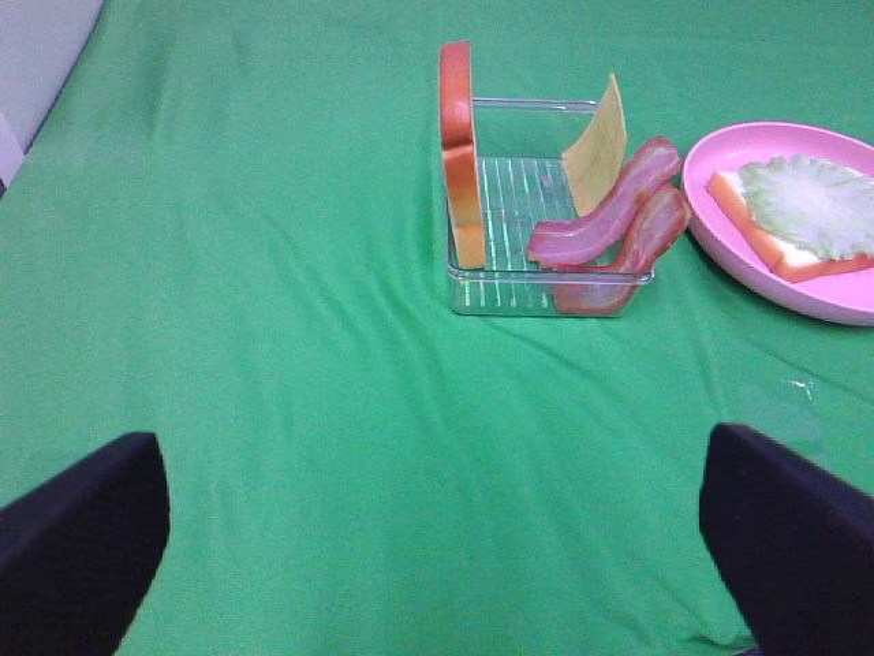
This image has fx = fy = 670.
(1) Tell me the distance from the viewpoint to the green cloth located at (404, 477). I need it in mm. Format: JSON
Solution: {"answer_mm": 384}
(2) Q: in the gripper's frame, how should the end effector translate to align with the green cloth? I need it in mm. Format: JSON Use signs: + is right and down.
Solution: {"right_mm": -14, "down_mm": 159}
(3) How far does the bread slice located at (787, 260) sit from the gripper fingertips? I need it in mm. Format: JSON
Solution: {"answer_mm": 444}
